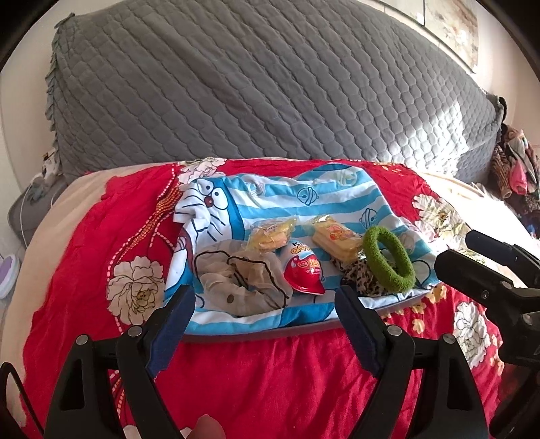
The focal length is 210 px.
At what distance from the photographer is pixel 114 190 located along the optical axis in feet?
1.139

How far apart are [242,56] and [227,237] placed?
1.432 feet

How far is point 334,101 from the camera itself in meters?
0.464

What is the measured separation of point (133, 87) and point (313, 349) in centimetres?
63.9

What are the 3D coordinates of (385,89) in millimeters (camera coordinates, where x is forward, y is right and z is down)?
(444, 360, -429)

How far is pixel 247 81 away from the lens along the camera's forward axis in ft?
1.339

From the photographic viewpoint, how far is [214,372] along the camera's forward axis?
0.168m

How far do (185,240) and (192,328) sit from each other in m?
0.102

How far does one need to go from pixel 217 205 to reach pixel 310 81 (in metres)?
0.411

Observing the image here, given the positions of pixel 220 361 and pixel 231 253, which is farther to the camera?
pixel 231 253

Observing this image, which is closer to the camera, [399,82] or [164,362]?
[164,362]

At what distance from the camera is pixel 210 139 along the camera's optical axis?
48.3 centimetres

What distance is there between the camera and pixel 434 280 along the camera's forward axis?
18.4cm

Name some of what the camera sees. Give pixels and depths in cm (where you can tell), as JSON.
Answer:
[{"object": "red floral bedspread", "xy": [270, 388], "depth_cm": 16.0}, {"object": "red Kinder egg", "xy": [303, 273], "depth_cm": 20.9}, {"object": "blue-striped cartoon cloth", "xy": [270, 199], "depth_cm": 33.5}, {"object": "green scrunchie", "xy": [388, 258]}, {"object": "beige sheer scrunchie", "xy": [239, 280], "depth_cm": 21.2}, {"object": "grey quilted headboard", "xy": [253, 84], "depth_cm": 41.7}]

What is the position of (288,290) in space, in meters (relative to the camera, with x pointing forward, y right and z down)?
(0.201, 0.021, 0.058)

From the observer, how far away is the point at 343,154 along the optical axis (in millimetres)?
556

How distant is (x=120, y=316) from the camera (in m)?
0.190

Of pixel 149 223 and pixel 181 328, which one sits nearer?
pixel 181 328
